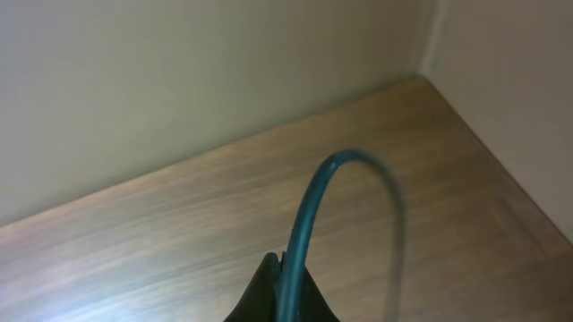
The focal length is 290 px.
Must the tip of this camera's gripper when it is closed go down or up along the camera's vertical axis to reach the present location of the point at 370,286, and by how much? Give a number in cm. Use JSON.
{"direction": "down", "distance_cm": 14.9}

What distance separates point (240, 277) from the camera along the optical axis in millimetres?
464

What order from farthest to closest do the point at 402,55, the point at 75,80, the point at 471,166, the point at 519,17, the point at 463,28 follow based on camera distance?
the point at 402,55 > the point at 471,166 > the point at 463,28 > the point at 75,80 > the point at 519,17

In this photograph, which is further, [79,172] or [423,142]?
[79,172]

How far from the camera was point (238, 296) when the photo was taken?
1.475ft

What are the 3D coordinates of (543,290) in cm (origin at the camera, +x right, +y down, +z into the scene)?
(34.2, 17.1, 37.9)

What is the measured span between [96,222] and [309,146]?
449 millimetres

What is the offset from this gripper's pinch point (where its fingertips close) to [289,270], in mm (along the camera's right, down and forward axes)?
(2, -5, -18)

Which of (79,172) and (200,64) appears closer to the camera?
(200,64)

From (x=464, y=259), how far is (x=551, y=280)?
10.2cm

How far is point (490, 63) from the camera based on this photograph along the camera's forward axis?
425 millimetres

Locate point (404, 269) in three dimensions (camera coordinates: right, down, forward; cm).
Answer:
(17.7, 16.1, 42.4)

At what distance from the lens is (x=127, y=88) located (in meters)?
0.46

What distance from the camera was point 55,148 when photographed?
512 mm

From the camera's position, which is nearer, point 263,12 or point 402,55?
point 263,12

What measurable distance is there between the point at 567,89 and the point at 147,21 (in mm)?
519

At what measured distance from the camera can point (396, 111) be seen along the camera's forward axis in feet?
1.88

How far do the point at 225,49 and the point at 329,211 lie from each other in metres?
0.31

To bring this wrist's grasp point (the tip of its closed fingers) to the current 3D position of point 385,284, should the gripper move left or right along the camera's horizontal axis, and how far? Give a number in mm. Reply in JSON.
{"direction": "right", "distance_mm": 148}

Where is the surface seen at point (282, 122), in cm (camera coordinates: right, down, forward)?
(-0.2, -8.1, 61.2)

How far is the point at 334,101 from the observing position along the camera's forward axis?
2.010 ft

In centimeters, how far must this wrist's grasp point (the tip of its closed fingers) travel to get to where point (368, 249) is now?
39.2

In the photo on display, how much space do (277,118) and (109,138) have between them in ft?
1.05

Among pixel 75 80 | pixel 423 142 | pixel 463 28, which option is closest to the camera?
pixel 75 80

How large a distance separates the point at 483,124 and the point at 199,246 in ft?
1.73

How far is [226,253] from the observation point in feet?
1.60

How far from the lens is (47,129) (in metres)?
0.47
